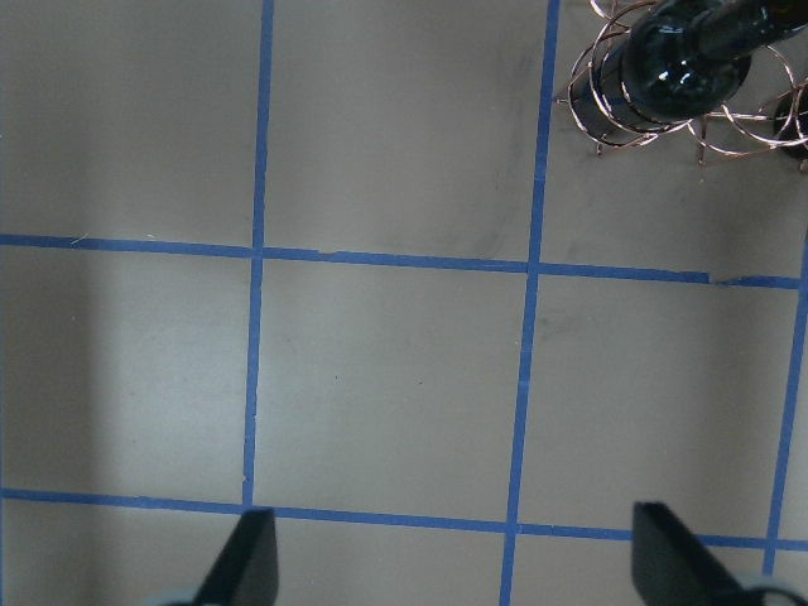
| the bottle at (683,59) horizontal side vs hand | right |
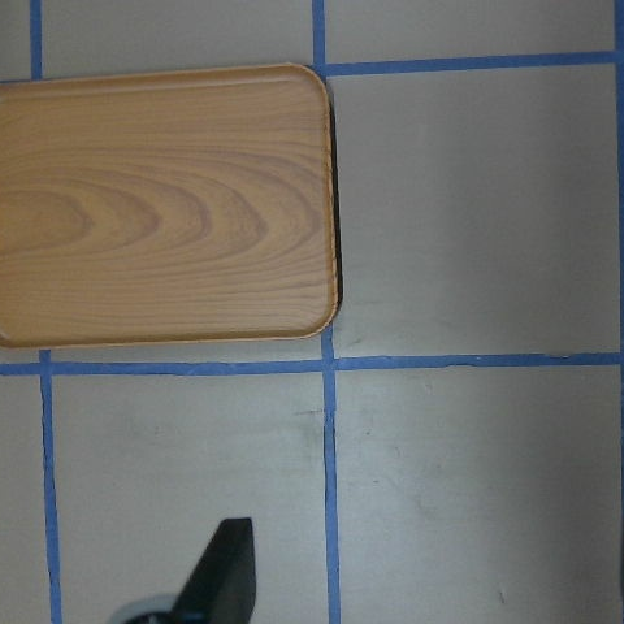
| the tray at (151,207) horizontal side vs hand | left |
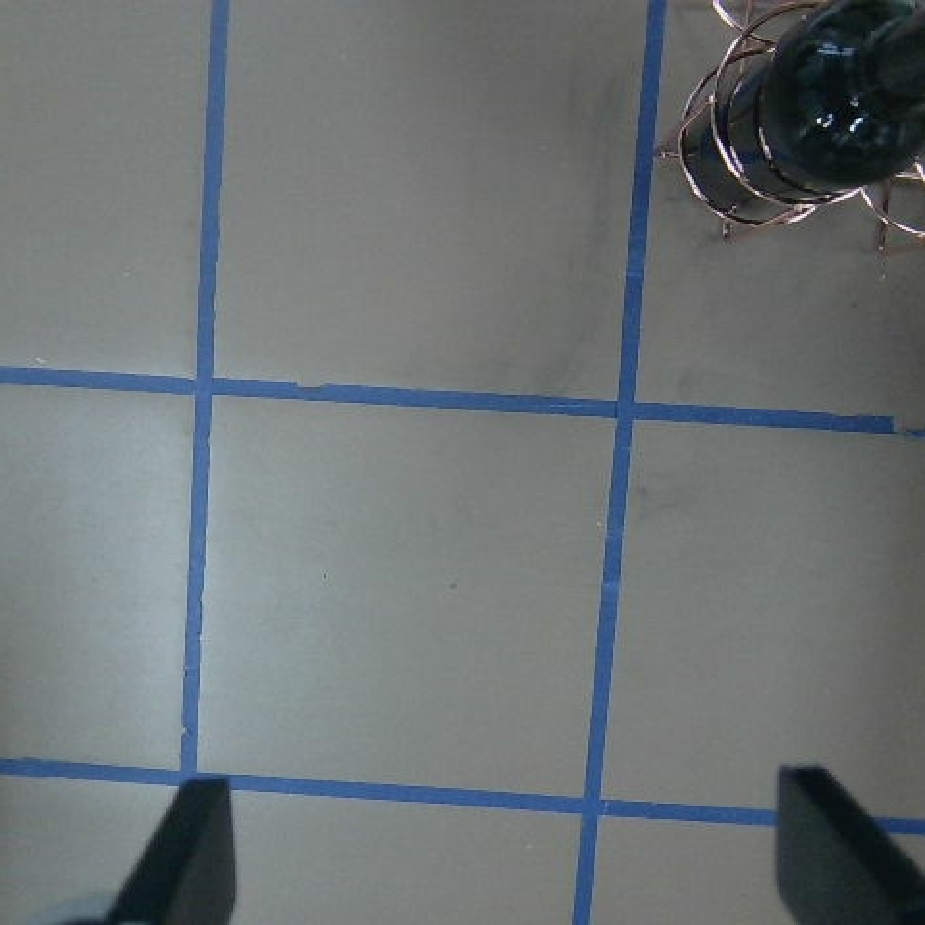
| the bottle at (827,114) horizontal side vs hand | right |
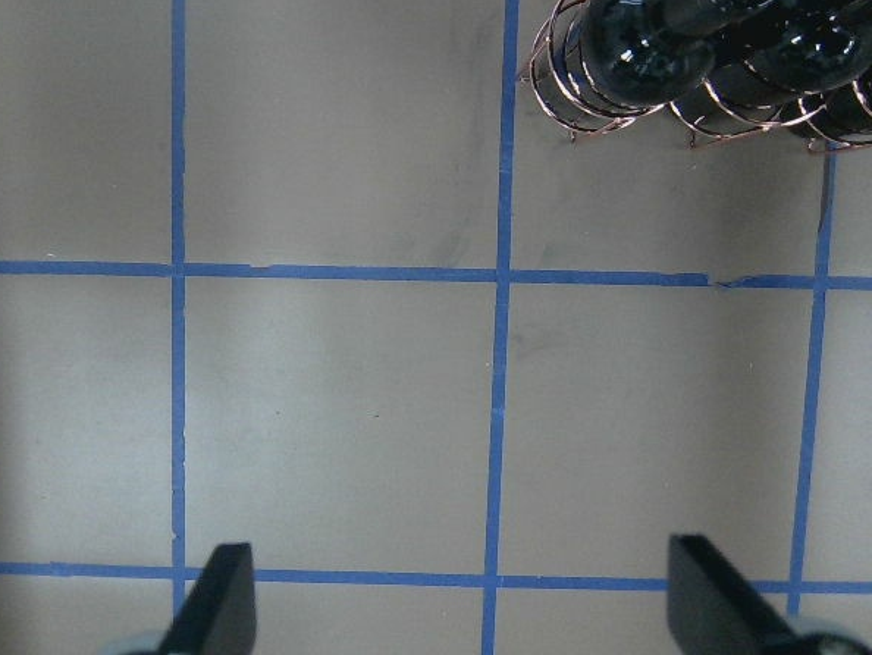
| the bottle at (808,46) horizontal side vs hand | right |
